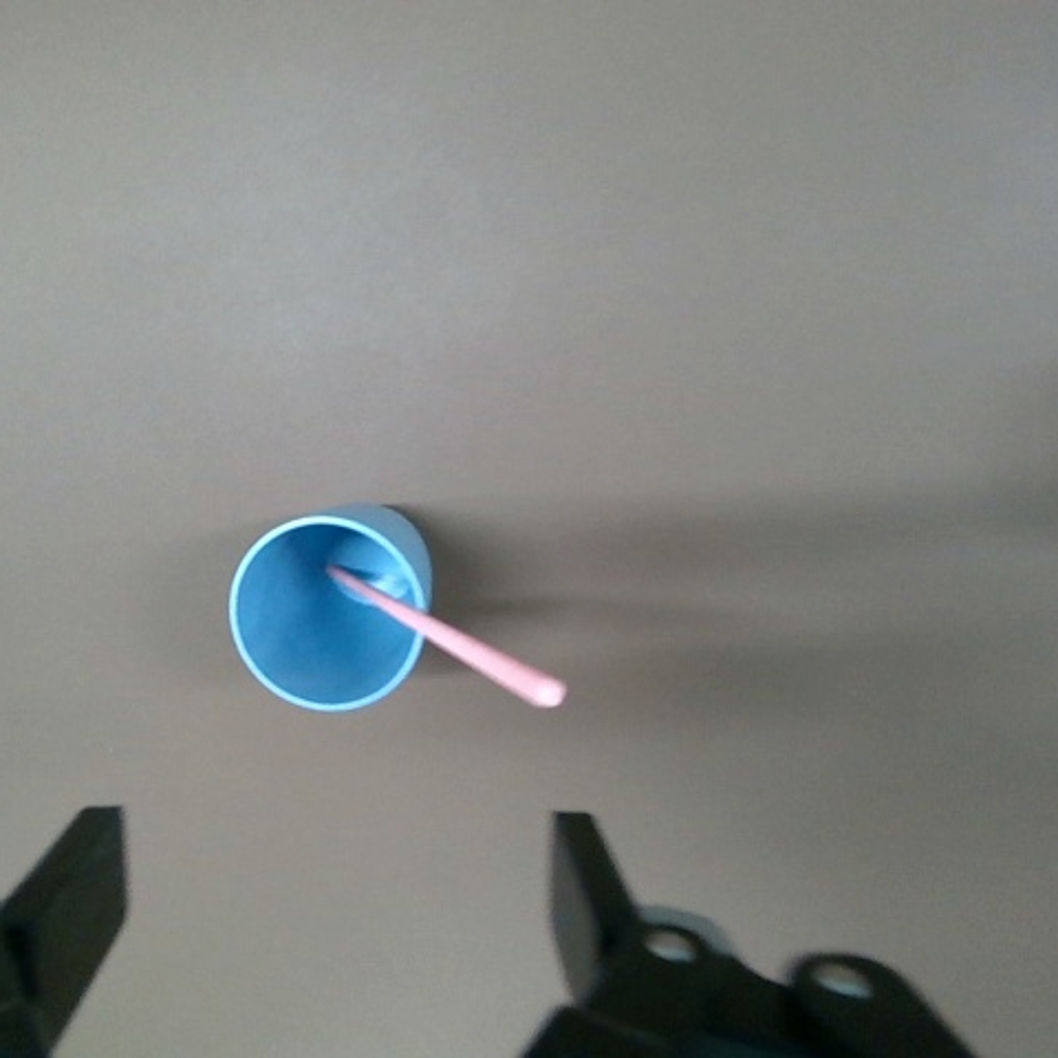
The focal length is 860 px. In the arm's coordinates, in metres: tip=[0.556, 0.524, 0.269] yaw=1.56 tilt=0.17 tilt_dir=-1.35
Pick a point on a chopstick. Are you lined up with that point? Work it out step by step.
Chopstick: at (446, 635)
Spot straight below the gripper: (466, 567)
Gap right in the image ≈ 0.009 m, after correcting for the viewing angle (in raw pixels, the point is left of the landing spot)
Gap up in the image ≈ 0.013 m, after correcting for the viewing angle (in raw pixels, the point is below the landing spot)
Image right, in the arm's axes = (cos(yaw), sin(yaw)) = (cos(1.56), sin(1.56)) = (0.011, 1.000)
Image up, in the arm's axes = (-sin(yaw), cos(yaw)) = (-1.000, 0.011)
Move = gap right × image right + gap up × image up = 0.009 × (0.011, 1.000) + 0.013 × (-1.000, 0.011) = (-0.013, 0.009) m
New position = tip + move = (0.556, 0.524) + (-0.013, 0.009) = (0.543, 0.533) m
Length of the move = √((-0.013)² + 0.009²) = 0.016 m
Lined up (within 0.02 m)? 0.016 < 0.02, so yes
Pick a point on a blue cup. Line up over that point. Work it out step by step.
Blue cup: at (327, 613)
Spot straight below the gripper: (466, 567)
Gap right in the image ≈ -0.065 m
Gap up in the image ≈ -0.019 m
Image right, in the arm's axes = (cos(yaw), sin(yaw)) = (cos(1.56), sin(1.56)) = (0.011, 1.000)
Image up, in the arm's axes = (-sin(yaw), cos(yaw)) = (-1.000, 0.011)
Move = gap right × image right + gap up × image up = -0.065 × (0.011, 1.000) + (-0.019) × (-1.000, 0.011) = (0.018, -0.065) m
New position = tip + move = (0.556, 0.524) + (0.018, -0.065) = (0.574, 0.459) m
Length of the move = √(0.018² + (-0.065)²) = 0.067 m
Lined up before moving (within 0.02 m)? 0.067 ≥ 0.02, so no
